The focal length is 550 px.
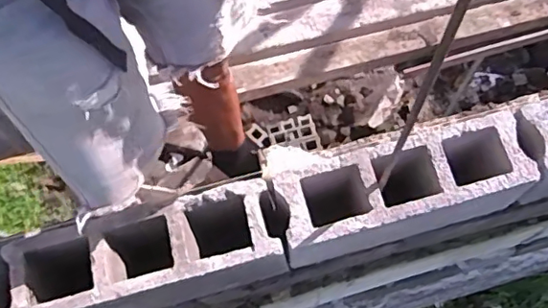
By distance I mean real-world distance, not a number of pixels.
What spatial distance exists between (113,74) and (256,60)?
798 mm

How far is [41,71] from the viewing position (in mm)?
564

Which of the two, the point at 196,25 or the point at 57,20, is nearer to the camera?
the point at 57,20

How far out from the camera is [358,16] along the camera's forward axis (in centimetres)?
141.0

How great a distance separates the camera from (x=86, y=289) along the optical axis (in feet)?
2.728

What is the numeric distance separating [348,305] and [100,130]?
1.589 meters

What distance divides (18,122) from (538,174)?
0.744 meters

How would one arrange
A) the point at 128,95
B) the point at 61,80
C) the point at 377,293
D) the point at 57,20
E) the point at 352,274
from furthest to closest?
the point at 377,293, the point at 352,274, the point at 128,95, the point at 61,80, the point at 57,20

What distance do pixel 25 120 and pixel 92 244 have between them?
11.01 inches

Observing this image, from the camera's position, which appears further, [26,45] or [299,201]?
[299,201]

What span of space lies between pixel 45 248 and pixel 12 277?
0.058 m

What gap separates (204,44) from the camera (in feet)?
2.761

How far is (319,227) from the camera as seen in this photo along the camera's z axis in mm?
842

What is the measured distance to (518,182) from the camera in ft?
2.806

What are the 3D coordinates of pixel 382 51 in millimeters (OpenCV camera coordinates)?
(280, -263, 1384)

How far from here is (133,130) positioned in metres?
0.709

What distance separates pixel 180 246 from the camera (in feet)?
2.768

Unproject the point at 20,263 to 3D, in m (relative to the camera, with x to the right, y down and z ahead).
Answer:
(-0.378, 0.162, 0.854)

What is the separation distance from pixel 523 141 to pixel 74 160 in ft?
2.255

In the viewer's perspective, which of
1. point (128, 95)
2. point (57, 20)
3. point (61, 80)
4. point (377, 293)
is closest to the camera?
point (57, 20)

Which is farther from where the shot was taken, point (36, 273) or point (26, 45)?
point (36, 273)

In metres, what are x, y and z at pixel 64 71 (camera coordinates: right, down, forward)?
(-0.212, -0.084, 0.568)

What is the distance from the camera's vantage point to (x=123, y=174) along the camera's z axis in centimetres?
73.7
